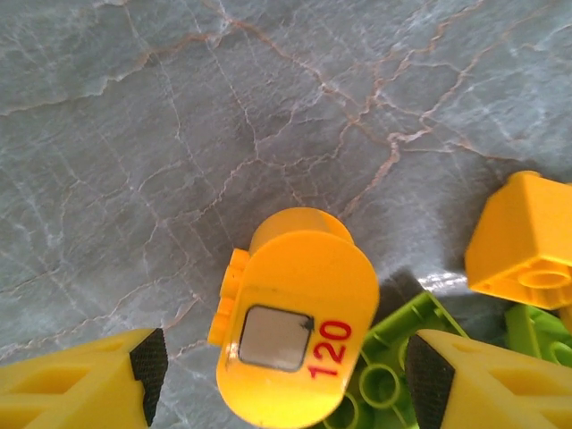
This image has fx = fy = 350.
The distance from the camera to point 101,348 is 7.6 centimeters.
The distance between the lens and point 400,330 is 12.1 centimeters.
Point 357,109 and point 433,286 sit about 7.0 centimeters from each other.
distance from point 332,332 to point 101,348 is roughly 5.8 centimeters
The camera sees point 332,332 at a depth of 9.7 centimeters.
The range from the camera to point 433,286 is 12.9 centimeters.
